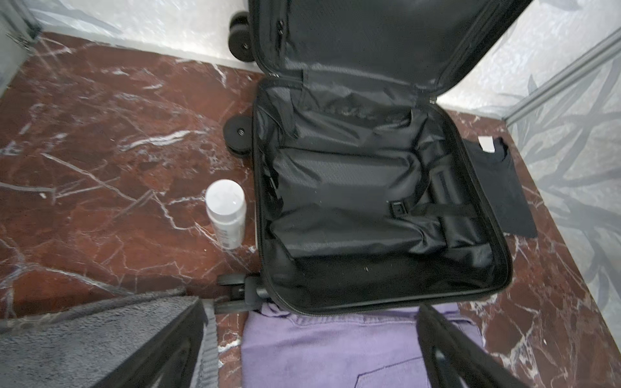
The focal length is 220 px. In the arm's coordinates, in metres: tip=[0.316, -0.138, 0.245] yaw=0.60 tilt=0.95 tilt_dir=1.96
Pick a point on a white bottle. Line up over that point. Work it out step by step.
White bottle: at (225, 212)
Going straight down, the gripper lands at: (262, 312)
Offset right in the image: about -0.051 m
Offset up in the image: about 0.081 m
Image right, in the arm's axes = (cos(yaw), sin(yaw)) = (cos(0.60), sin(0.60)) = (0.825, 0.565)
Image up, in the arm's axes = (-sin(yaw), cos(yaw)) = (-0.565, 0.825)
Move = offset right * image right + offset up * image up = -0.051 * (0.825, 0.565) + 0.081 * (-0.565, 0.825) = (-0.088, 0.038) m
Goal = tip + move = (0.316, -0.138) + (-0.088, 0.038) = (0.228, -0.100) m
Length of the move = sqrt((-0.088)^2 + 0.038^2) = 0.096 m
Already lined up (within 0.02 m)? 0.096 >= 0.02, so no
